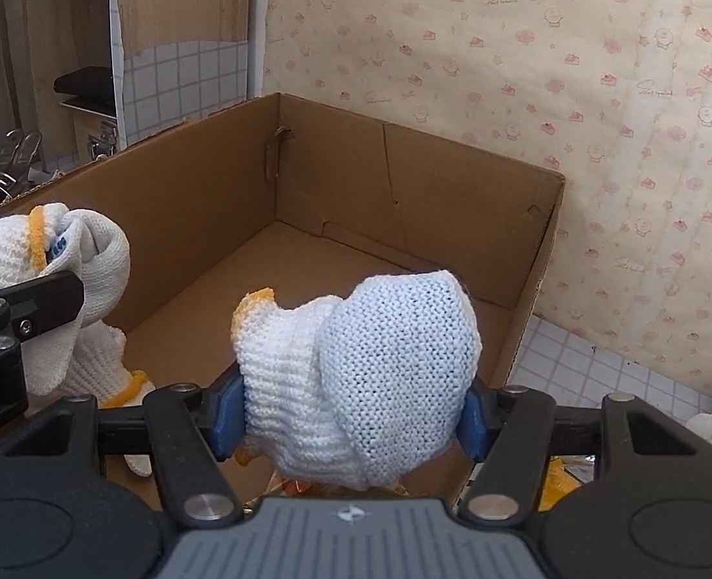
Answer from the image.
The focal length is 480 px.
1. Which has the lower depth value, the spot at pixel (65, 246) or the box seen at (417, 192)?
The spot at pixel (65, 246), by the look of it.
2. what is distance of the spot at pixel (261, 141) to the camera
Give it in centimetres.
35.3 centimetres or so.
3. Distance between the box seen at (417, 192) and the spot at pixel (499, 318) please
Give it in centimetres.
My estimate is 10.9 centimetres.
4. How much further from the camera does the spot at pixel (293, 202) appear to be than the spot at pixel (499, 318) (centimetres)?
Looks like 5.5 centimetres.
